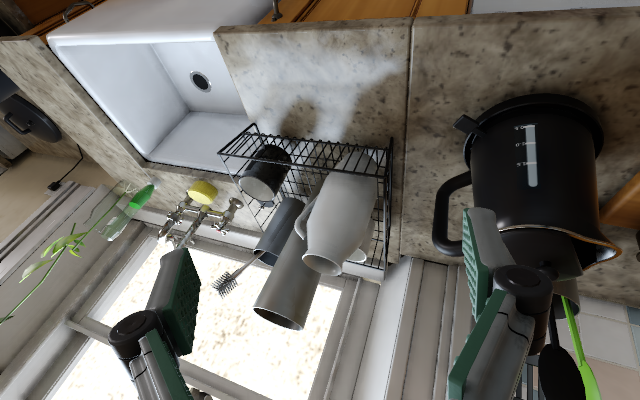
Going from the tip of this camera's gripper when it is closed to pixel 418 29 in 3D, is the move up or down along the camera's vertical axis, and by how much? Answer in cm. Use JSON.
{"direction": "up", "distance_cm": 26.0}

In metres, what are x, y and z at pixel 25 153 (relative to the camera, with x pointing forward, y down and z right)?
(1.717, -0.266, -1.683)

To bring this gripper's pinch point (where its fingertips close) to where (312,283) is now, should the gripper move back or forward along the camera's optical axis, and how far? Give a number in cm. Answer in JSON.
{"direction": "forward", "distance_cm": 39.8}

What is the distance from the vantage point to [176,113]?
3.733ft

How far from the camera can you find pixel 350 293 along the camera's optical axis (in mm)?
1076

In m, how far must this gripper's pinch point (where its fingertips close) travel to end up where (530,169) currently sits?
0.343

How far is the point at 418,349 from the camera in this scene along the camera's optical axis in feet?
2.431

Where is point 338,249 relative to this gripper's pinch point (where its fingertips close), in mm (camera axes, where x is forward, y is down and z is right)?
(313, 52, 27)

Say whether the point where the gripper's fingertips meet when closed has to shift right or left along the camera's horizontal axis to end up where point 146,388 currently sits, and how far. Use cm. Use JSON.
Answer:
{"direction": "left", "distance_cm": 5.4}

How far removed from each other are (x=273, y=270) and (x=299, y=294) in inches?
2.81

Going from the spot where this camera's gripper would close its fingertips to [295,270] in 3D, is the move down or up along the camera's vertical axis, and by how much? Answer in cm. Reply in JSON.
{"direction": "down", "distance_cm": 10.3}

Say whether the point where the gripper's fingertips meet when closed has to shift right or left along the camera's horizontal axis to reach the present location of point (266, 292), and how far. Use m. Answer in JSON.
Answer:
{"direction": "left", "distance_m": 0.096}

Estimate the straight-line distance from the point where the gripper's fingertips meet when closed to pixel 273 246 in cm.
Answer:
56.9

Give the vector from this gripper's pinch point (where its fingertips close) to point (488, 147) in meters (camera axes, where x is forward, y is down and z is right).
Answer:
(0.282, -0.102, 0.244)

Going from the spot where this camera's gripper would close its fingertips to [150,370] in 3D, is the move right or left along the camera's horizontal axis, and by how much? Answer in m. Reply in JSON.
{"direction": "left", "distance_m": 0.052}

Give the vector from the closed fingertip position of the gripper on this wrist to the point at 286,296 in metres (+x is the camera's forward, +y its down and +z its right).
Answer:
(0.361, 0.141, -0.060)

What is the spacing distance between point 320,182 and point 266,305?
0.294 m

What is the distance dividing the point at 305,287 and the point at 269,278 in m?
0.070

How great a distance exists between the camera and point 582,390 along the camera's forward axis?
1.259 feet

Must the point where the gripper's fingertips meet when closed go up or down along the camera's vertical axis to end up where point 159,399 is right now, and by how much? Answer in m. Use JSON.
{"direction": "down", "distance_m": 0.030}
